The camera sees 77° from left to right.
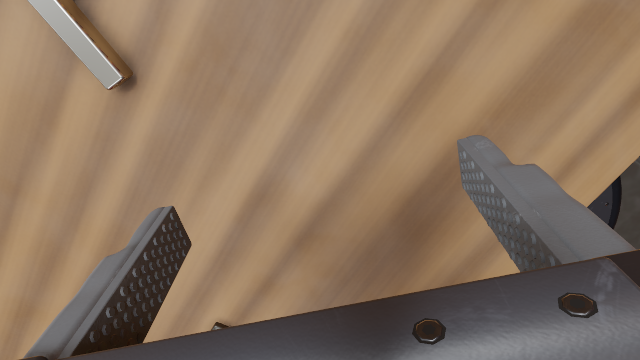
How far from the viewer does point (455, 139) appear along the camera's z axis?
250 mm

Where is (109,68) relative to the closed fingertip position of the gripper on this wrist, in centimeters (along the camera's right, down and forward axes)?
(-11.3, -6.7, 6.2)

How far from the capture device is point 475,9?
217 mm

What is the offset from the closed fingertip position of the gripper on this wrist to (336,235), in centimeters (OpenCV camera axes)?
(1.3, 3.3, 12.6)

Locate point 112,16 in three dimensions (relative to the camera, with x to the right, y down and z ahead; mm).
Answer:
(-114, -90, 219)

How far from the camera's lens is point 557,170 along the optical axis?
259 millimetres

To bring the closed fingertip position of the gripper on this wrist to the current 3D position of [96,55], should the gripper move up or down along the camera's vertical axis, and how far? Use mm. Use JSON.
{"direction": "up", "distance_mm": 73}

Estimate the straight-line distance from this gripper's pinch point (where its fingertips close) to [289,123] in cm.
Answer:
10.0

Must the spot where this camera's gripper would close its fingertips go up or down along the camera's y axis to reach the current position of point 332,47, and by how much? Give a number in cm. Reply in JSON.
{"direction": "up", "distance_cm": 8.1}

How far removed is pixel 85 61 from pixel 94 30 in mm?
18

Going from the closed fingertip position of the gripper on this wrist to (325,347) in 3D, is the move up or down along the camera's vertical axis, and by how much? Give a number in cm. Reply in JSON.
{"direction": "down", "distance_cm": 1.9}

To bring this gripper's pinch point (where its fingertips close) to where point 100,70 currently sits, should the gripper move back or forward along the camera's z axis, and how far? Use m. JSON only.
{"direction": "forward", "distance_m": 0.063}

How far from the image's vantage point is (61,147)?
254 mm

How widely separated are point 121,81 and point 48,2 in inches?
1.93

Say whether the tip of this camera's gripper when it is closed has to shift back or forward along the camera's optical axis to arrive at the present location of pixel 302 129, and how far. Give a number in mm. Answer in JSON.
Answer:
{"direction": "forward", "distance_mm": 92}

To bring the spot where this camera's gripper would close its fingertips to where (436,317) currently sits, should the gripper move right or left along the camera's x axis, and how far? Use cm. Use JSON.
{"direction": "right", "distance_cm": 1.9}

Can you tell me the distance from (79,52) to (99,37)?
0.014 metres

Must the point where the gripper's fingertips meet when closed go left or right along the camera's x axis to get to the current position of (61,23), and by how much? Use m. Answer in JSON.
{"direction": "left", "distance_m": 0.133}

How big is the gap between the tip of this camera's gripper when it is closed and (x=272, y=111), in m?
0.102

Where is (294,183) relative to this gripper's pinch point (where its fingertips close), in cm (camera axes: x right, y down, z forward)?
(-1.5, -0.4, 10.8)
